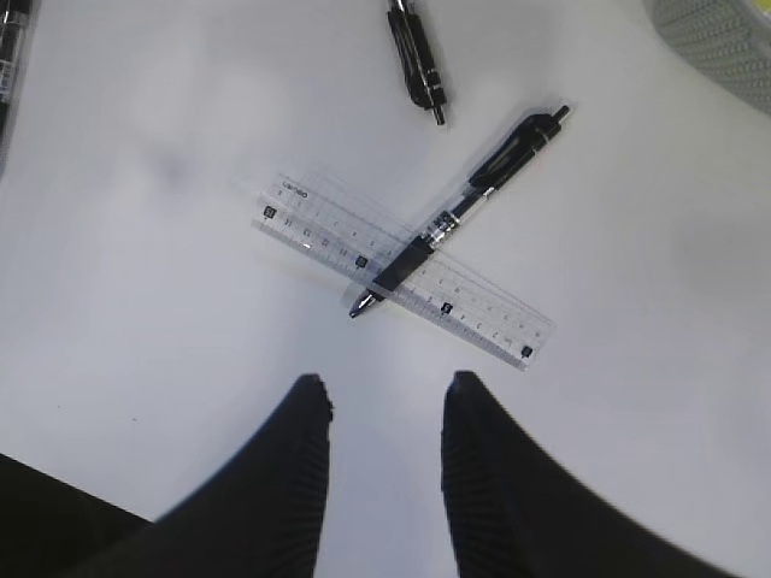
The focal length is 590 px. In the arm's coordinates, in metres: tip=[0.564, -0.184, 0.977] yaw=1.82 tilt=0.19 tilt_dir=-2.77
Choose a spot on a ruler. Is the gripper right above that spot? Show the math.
Ruler: at (311, 219)
Where the gripper would land: (383, 230)
Error right in the picture ≈ -0.036 m
Error up in the picture ≈ 0.005 m
Picture right, in the arm's axes = (cos(yaw), sin(yaw)) = (cos(1.82), sin(1.82)) = (-0.247, 0.969)
Picture up, in the arm's axes = (-sin(yaw), cos(yaw)) = (-0.969, -0.247)
Move = error right × picture right + error up × picture up = -0.036 × (-0.247, 0.969) + 0.005 × (-0.969, -0.247) = (0.004, -0.036) m
New position = tip + move = (0.564, -0.184) + (0.004, -0.036) = (0.568, -0.220) m
Length of the move = √(0.004² + (-0.036)²) = 0.036 m
Lined up (within 0.02 m)? 0.036 ≥ 0.02, so no
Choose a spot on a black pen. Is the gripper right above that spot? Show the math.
Black pen: at (536, 129)
Where the gripper would land: (383, 230)
Error right in the picture ≈ 0.072 m
Error up in the picture ≈ 0.050 m
Picture right, in the arm's axes = (cos(yaw), sin(yaw)) = (cos(1.82), sin(1.82)) = (-0.247, 0.969)
Picture up, in the arm's axes = (-sin(yaw), cos(yaw)) = (-0.969, -0.247)
Move = error right × picture right + error up × picture up = 0.072 × (-0.247, 0.969) + 0.050 × (-0.969, -0.247) = (-0.066, 0.057) m
New position = tip + move = (0.564, -0.184) + (-0.066, 0.057) = (0.498, -0.127) m
Length of the move = √((-0.066)² + 0.057²) = 0.087 m
Lined up (within 0.02 m)? 0.087 ≥ 0.02, so no
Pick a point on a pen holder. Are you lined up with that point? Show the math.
Pen holder: at (721, 36)
Where the gripper would land: (383, 230)
Error right in the picture ≈ 0.129 m
Error up in the picture ≈ 0.084 m
Picture right, in the arm's axes = (cos(yaw), sin(yaw)) = (cos(1.82), sin(1.82)) = (-0.247, 0.969)
Picture up, in the arm's axes = (-sin(yaw), cos(yaw)) = (-0.969, -0.247)
Move = error right × picture right + error up × picture up = 0.129 × (-0.247, 0.969) + 0.084 × (-0.969, -0.247) = (-0.113, 0.104) m
New position = tip + move = (0.564, -0.184) + (-0.113, 0.104) = (0.451, -0.080) m
Length of the move = √((-0.113)² + 0.104²) = 0.154 m
Lined up (within 0.02 m)? 0.154 ≥ 0.02, so no
